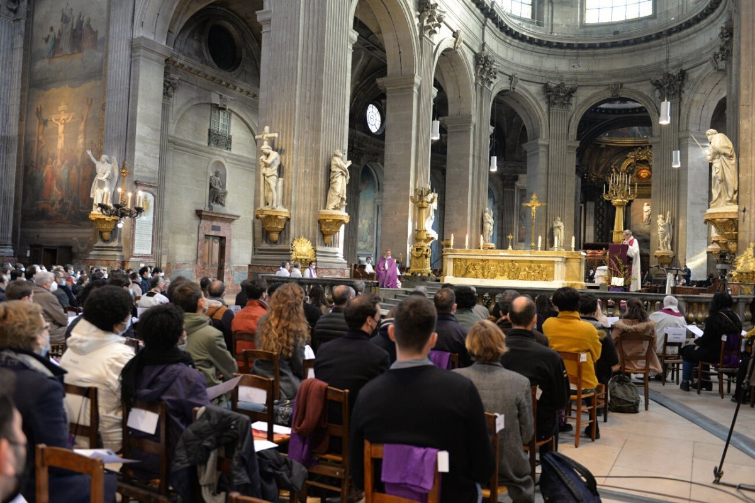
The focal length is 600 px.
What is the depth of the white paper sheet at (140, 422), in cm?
305.1
